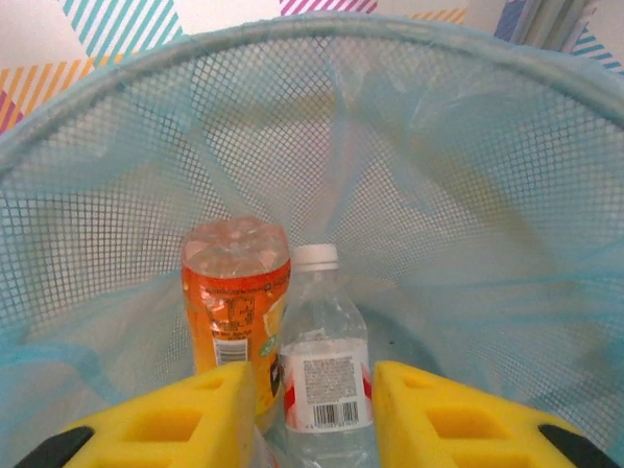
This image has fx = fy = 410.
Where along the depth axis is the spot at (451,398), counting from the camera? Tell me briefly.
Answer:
About 7.2 cm.
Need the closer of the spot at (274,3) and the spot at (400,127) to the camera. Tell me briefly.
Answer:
The spot at (400,127), I think.
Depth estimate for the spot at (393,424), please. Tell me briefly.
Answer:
Depth: 6.8 cm.
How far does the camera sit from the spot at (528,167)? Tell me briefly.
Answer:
Close to 18.5 cm.
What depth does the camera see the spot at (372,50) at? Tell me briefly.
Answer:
About 18.5 cm from the camera.
